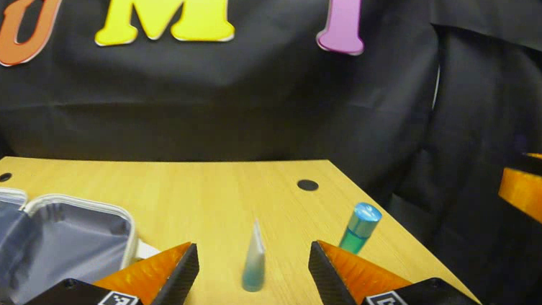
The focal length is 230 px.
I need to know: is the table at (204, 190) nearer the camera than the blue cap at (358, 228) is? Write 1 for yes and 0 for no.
0

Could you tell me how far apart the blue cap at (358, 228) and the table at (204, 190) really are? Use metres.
About 0.332 metres

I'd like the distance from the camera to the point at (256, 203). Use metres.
About 0.443 metres

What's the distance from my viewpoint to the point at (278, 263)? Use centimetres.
About 30.3 centimetres

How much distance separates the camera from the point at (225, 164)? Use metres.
About 0.579 metres

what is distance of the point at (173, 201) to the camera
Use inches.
About 16.0 inches

